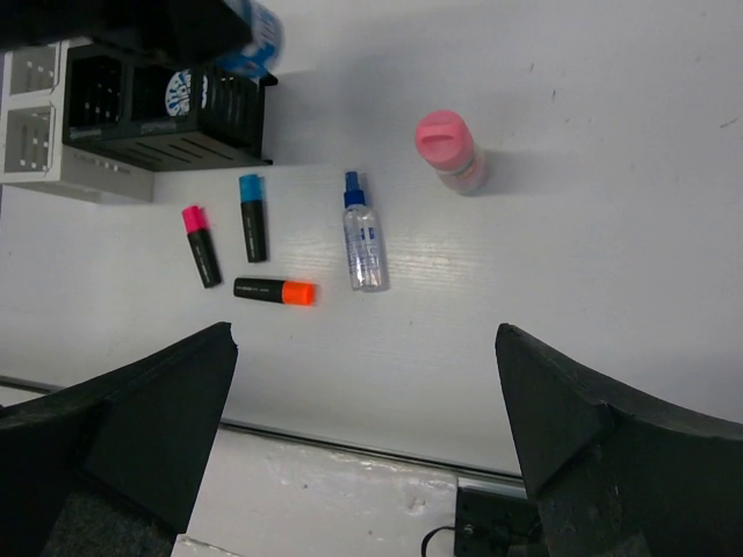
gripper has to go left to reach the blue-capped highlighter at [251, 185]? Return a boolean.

true

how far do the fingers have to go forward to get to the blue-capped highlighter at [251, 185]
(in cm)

approximately 34.9 cm

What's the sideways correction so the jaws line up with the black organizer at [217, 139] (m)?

left: 0.164 m

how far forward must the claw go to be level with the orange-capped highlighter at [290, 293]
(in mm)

approximately 234 mm

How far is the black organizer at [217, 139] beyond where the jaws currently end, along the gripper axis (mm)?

approximately 322 mm

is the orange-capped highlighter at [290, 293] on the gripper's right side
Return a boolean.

false

